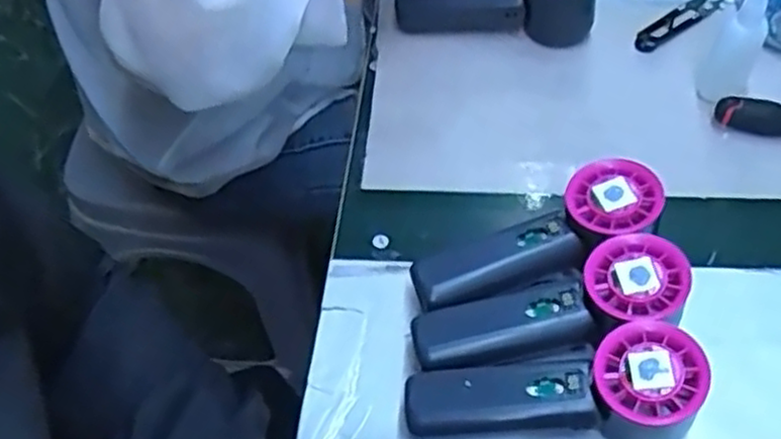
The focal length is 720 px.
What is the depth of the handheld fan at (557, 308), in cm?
41.2
